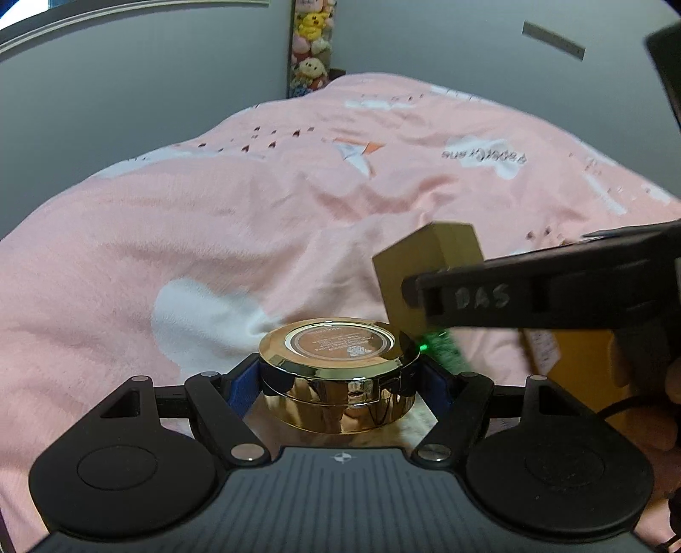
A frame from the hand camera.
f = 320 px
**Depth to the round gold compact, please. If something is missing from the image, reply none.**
10.9cm.

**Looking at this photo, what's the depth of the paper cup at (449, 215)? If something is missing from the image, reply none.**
none

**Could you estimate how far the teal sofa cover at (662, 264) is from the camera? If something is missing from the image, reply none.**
none

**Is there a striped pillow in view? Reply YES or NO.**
NO.

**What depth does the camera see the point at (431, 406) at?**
11.3cm.

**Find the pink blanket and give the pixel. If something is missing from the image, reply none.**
(256, 213)

